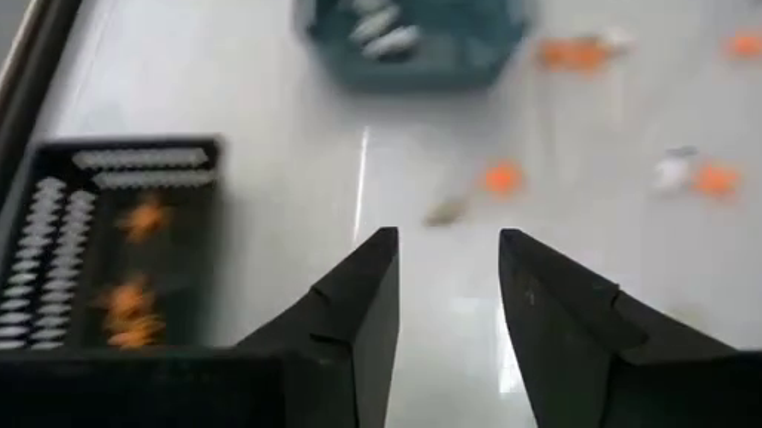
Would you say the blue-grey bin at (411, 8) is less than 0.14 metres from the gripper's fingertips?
Nope
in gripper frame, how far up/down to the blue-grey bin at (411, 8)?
Up: 0.043 metres
